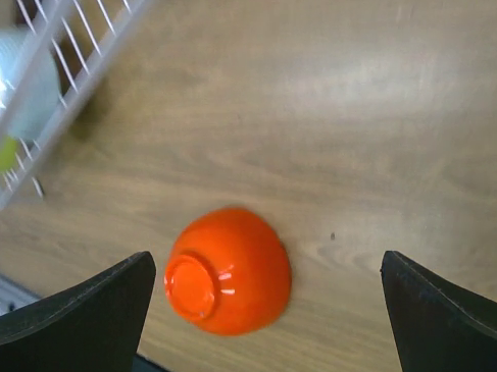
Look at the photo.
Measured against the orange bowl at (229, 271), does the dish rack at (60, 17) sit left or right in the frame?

Left.

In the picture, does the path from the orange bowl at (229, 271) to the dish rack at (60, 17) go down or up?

Up.

